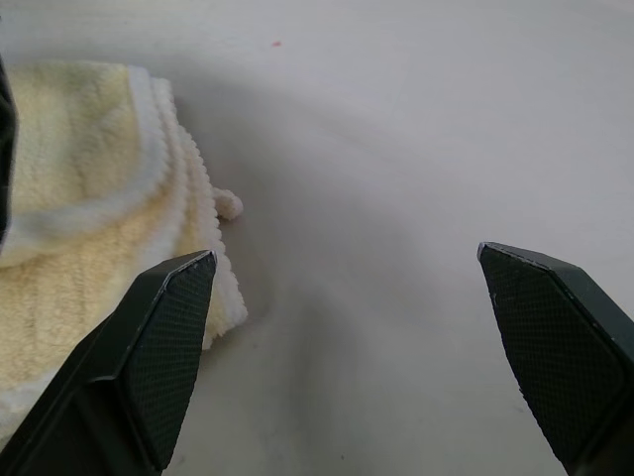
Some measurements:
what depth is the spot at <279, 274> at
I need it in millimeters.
about 164 mm
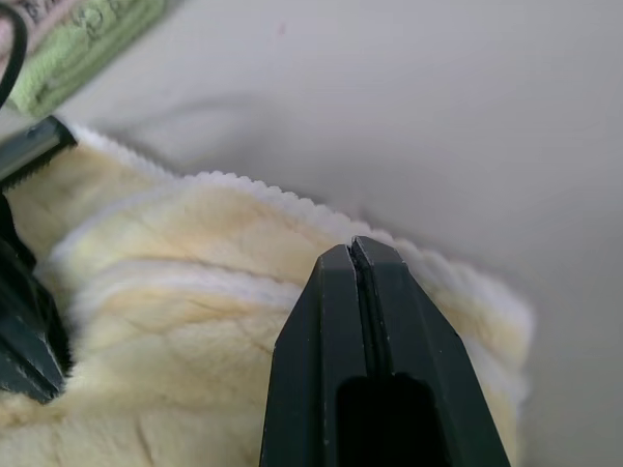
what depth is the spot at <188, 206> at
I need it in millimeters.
about 121 mm
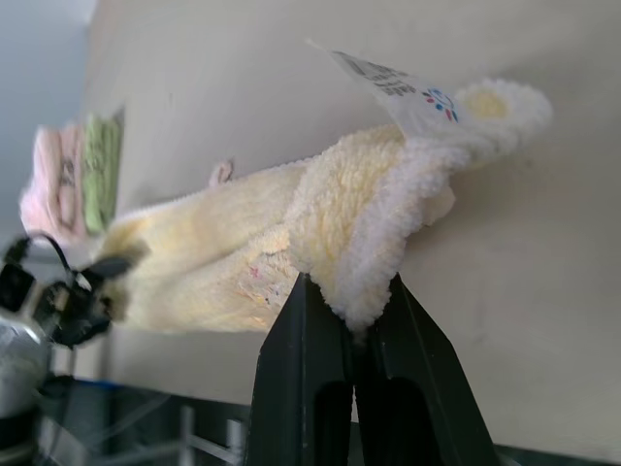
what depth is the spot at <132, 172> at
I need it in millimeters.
about 486 mm
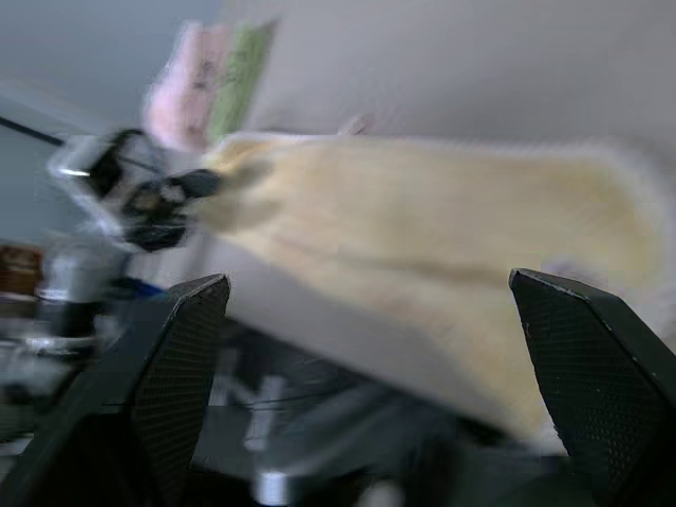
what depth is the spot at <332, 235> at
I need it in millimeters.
about 301 mm
